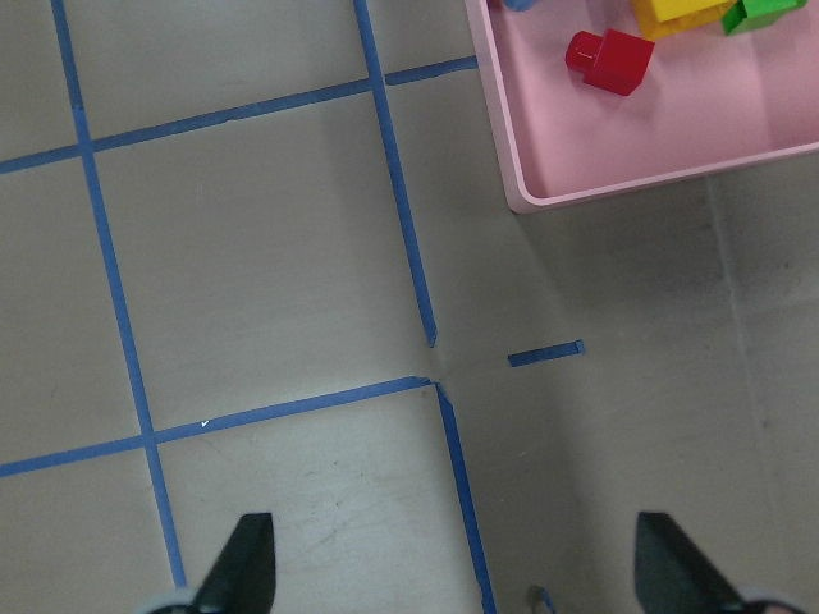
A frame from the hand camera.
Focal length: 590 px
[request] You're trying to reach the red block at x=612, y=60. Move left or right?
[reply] With respect to the fingers, the red block at x=612, y=60 is located on the right.
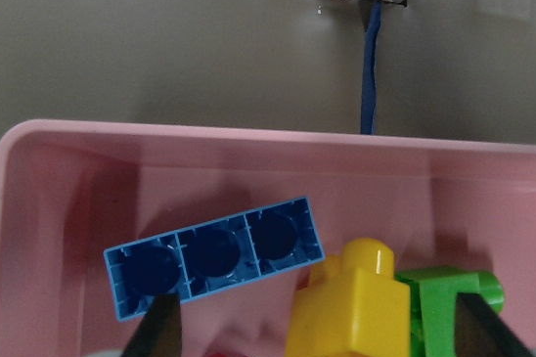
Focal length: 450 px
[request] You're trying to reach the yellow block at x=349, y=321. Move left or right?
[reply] With respect to the fingers, the yellow block at x=349, y=321 is located on the right.
